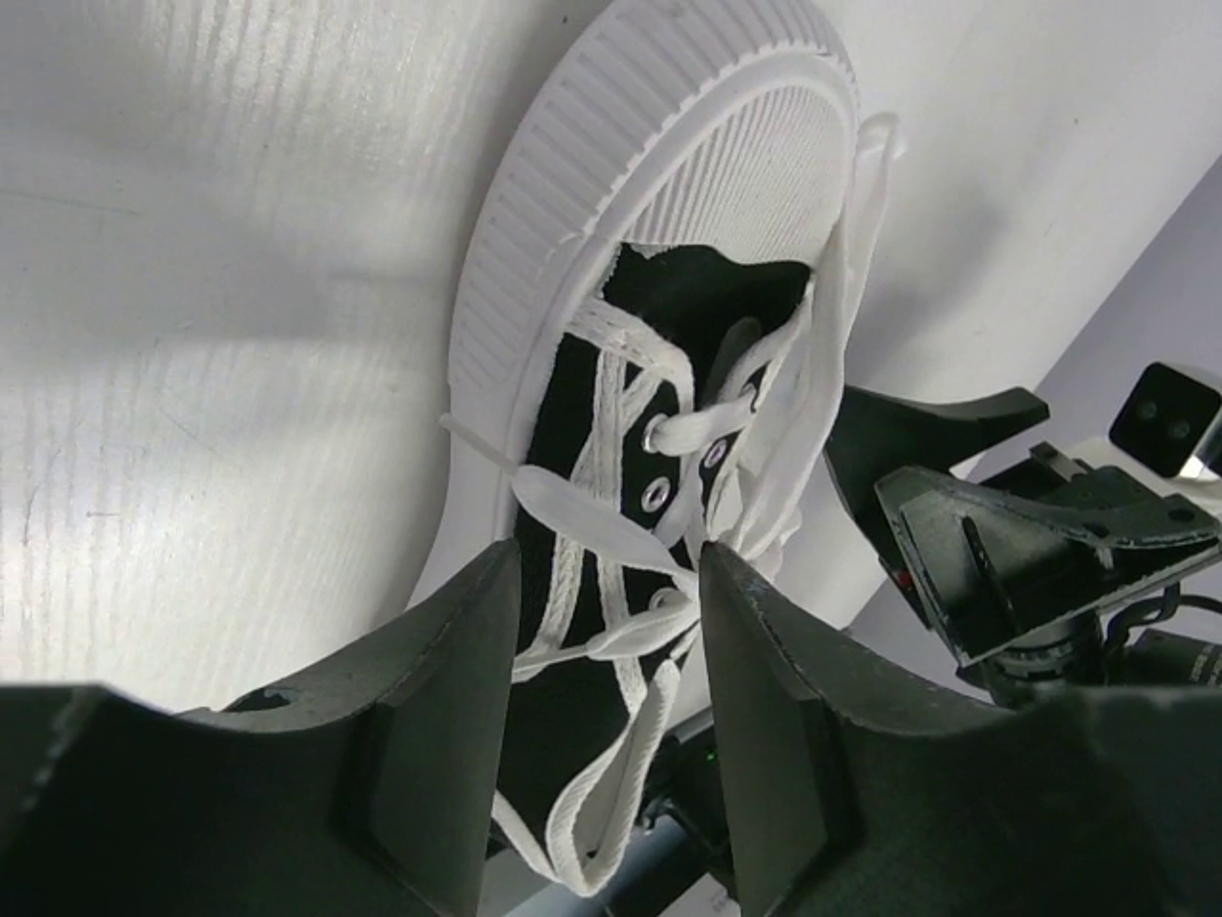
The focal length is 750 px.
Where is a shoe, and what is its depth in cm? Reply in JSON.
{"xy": [669, 258], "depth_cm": 14.1}
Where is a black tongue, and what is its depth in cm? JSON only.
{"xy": [697, 297], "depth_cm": 15.4}
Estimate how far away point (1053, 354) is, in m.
0.63
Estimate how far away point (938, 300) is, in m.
0.36
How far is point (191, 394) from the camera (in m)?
0.14
